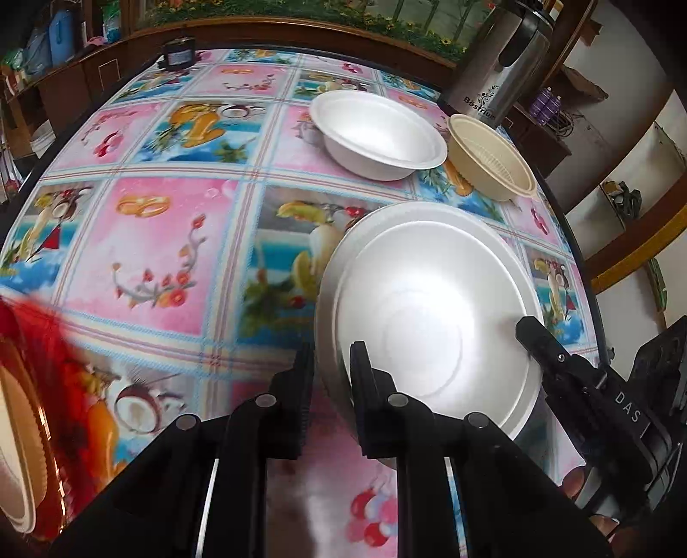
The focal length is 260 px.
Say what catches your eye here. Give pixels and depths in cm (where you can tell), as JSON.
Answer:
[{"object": "shiny metal jug", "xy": [503, 69]}, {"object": "big white foam plate", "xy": [430, 318], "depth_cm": 16.5}, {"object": "tablecloth", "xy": [172, 223], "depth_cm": 16.6}, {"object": "tan bowl", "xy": [490, 159], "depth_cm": 30.8}, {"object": "white bowl", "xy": [378, 133], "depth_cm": 24.6}]

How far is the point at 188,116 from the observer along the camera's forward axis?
22.5 cm

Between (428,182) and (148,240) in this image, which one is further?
(428,182)

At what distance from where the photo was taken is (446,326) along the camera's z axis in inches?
6.52

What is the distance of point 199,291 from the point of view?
0.496 ft

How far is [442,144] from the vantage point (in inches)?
8.25

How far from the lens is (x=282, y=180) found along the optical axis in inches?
8.03

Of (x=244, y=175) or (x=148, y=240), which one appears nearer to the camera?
(x=148, y=240)

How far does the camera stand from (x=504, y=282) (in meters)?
0.155

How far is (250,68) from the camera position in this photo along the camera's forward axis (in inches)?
12.04

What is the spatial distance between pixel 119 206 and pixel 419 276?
23.9cm

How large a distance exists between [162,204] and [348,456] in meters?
0.219

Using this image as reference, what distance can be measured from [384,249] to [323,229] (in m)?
0.061

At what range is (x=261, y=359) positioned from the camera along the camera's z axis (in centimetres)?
14.4

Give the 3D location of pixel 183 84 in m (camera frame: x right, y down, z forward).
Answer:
(-0.212, -0.285, 0.258)

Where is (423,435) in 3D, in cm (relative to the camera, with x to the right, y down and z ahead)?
(2.6, 4.2, 6.1)

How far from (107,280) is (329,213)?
6.86 inches

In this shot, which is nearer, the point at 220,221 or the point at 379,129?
the point at 220,221
